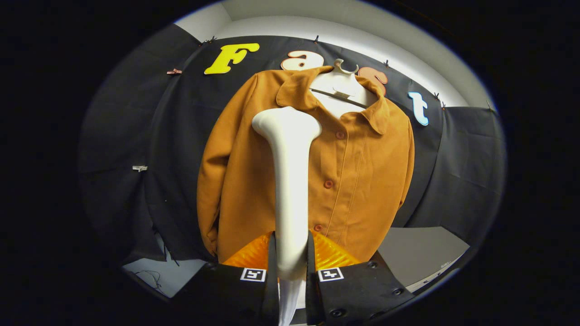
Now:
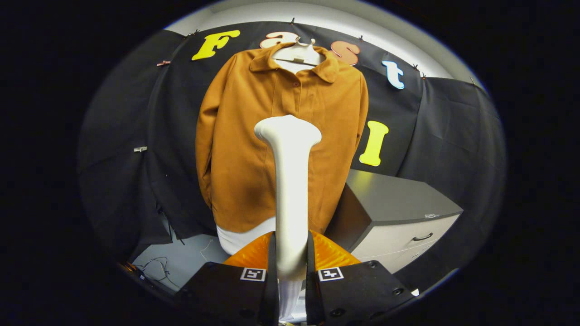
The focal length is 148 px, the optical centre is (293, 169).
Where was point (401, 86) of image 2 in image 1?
[426, 122]
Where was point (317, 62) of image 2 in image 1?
[363, 101]
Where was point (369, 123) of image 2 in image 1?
hidden
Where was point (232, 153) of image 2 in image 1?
[245, 221]
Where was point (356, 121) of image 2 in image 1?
[402, 186]
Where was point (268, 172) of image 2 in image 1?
hidden
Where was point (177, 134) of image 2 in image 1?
[181, 159]
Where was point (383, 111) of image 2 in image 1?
hidden
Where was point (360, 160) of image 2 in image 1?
hidden
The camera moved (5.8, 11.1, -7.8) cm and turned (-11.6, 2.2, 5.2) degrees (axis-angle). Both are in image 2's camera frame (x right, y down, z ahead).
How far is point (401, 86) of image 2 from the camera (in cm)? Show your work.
In image 1: (426, 122)
Lens distortion: too large to triangulate
Depth: about 65.6 cm
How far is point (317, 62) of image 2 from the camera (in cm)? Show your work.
In image 1: (363, 101)
Lens distortion: too large to triangulate
Depth: about 30.2 cm
